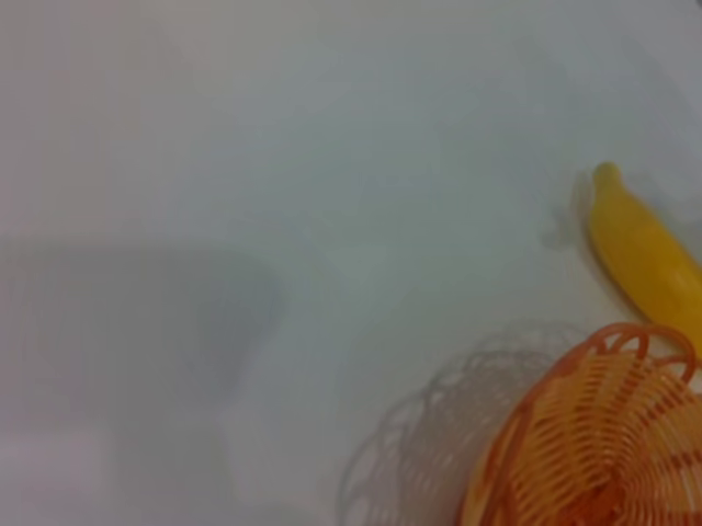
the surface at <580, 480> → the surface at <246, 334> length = 138 millimeters
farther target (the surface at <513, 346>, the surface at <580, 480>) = the surface at <513, 346>
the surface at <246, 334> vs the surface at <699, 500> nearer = the surface at <246, 334>
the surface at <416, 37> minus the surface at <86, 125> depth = 146 millimeters
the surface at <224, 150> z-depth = 265 millimeters
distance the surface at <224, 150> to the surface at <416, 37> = 170 millimeters
